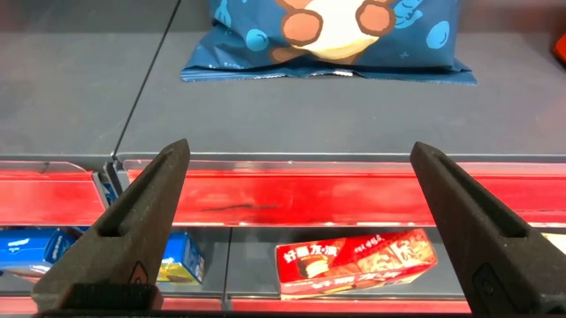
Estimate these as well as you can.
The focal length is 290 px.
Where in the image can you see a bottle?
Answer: Not in view.
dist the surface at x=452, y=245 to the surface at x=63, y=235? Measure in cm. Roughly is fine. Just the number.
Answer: 54
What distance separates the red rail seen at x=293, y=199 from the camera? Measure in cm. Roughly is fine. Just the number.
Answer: 18
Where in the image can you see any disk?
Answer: Not in view.
